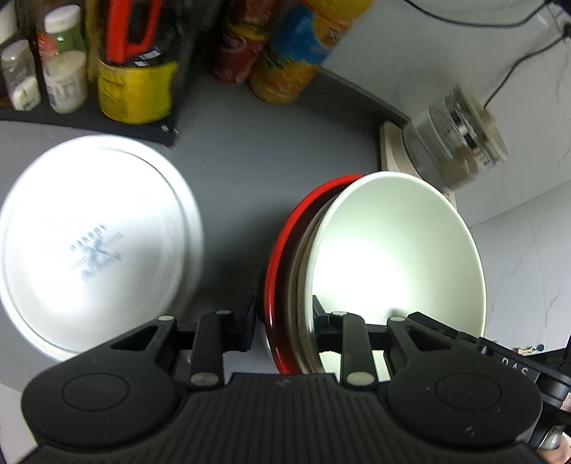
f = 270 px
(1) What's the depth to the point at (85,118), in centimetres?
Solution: 21.7
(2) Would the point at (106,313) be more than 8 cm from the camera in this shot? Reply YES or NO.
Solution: YES
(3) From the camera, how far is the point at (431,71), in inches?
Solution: 13.9
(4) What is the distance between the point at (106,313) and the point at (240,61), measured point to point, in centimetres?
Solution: 34.3
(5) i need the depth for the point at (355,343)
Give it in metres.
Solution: 0.077
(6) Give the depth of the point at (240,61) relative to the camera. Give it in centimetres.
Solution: 30.3
